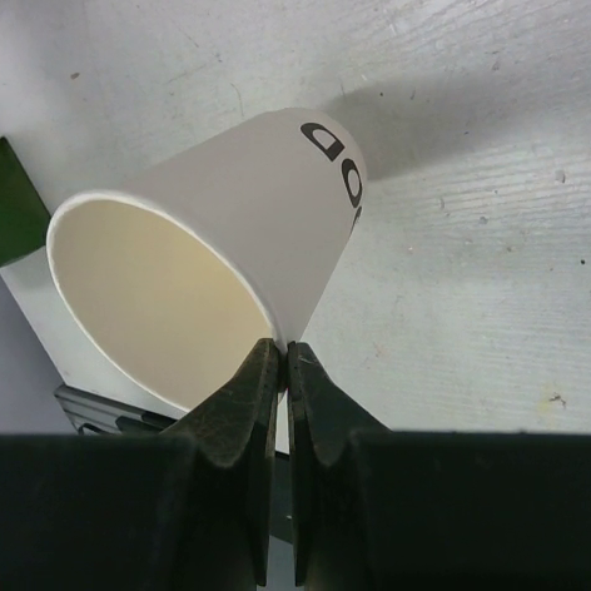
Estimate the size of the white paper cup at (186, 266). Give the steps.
True span ~ 12.3 cm
Endpoints: (85, 332), (361, 155)
Apparent span = sqrt((361 - 85)**2 + (332 - 155)**2) = 328 px
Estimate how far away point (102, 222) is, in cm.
15.8
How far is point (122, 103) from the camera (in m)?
0.338
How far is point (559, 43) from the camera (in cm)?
17.5
